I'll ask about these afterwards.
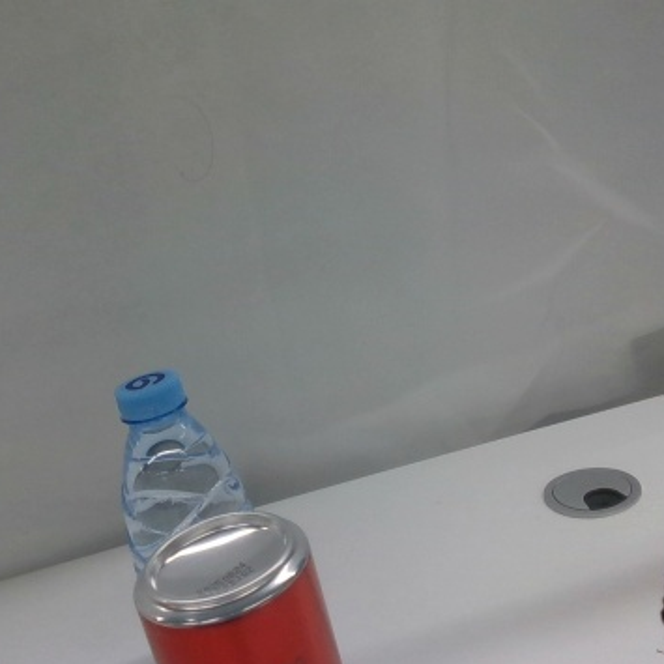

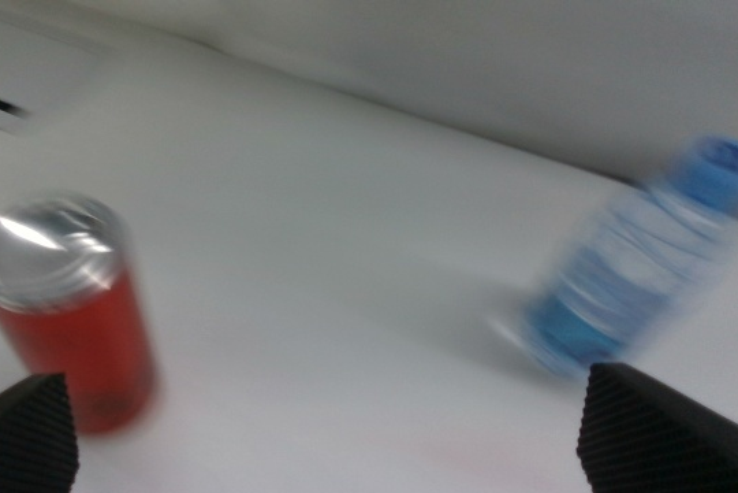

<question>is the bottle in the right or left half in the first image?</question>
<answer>left</answer>
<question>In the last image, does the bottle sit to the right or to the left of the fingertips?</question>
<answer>right</answer>
